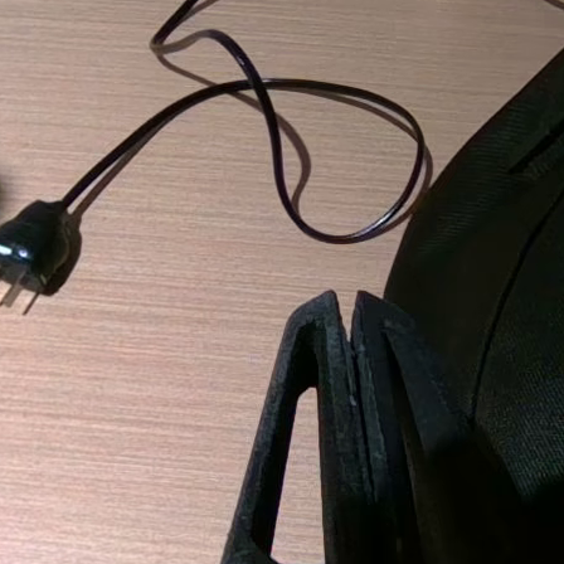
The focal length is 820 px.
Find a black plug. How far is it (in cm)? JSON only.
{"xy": [32, 244], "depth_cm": 35.2}
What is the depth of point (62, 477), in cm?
32.3
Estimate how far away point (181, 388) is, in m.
0.34
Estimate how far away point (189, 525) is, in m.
0.31
